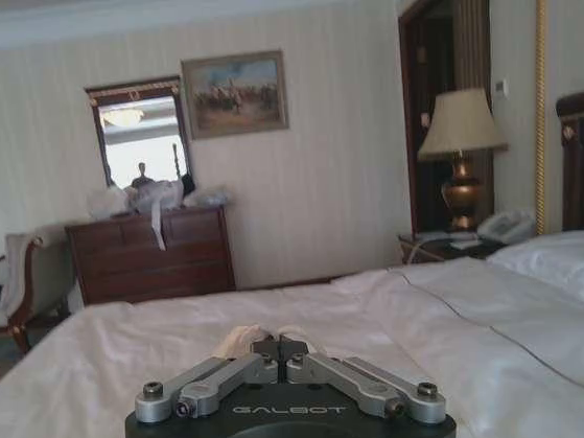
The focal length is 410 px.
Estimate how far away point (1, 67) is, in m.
3.23
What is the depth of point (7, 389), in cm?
102.2
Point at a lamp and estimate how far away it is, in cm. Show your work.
Pixel: (463, 130)
Edge pixels: (445, 199), (481, 88)
Span in the image = √((481 - 445)² + (199 - 88)²) = 117 px
True span ≈ 57.2 cm
Depth = focal length · true span / span in the image = 410 · 57.2 / 117 = 200.4 cm
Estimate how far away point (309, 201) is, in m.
3.52
